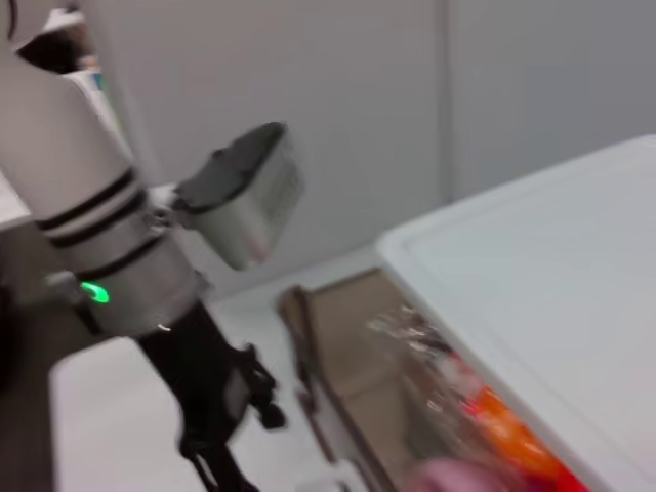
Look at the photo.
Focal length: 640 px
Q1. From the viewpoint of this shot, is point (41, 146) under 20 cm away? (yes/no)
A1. no

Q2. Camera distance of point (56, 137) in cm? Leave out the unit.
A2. 31.9

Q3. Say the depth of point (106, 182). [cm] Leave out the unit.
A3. 33.5

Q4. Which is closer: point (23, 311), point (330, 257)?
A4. point (330, 257)

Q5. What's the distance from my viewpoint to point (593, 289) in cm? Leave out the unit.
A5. 37.2

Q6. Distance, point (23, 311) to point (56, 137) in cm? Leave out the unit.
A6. 194.9

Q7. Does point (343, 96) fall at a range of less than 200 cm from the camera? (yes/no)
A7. yes

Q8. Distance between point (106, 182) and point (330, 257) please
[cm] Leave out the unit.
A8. 64.3

